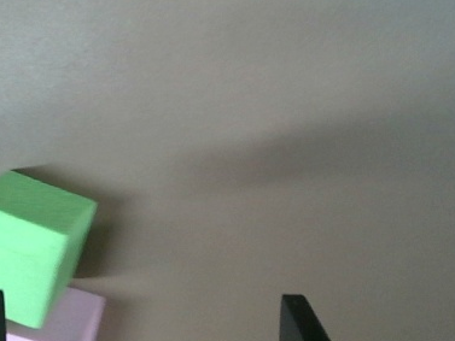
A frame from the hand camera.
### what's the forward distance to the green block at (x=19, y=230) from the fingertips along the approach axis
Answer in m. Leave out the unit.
0.081

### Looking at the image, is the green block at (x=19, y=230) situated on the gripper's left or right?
left

